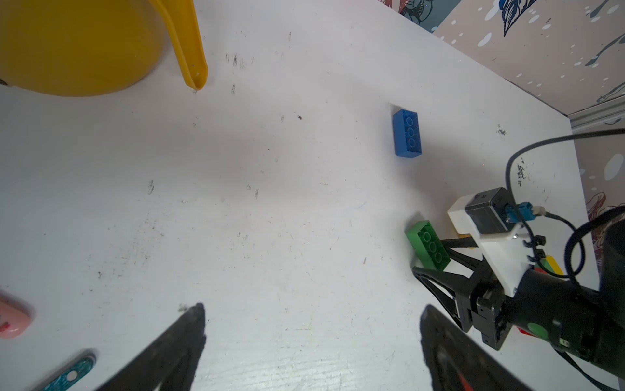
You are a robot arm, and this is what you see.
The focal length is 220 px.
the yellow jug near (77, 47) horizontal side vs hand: left
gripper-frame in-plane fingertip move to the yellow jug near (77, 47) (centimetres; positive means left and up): [16.0, 10.2]
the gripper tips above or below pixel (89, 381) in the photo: above
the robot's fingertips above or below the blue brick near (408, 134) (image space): below
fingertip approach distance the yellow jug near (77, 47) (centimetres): 11.2
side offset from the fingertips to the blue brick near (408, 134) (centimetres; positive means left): -14.4
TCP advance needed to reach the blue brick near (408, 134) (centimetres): 26.2
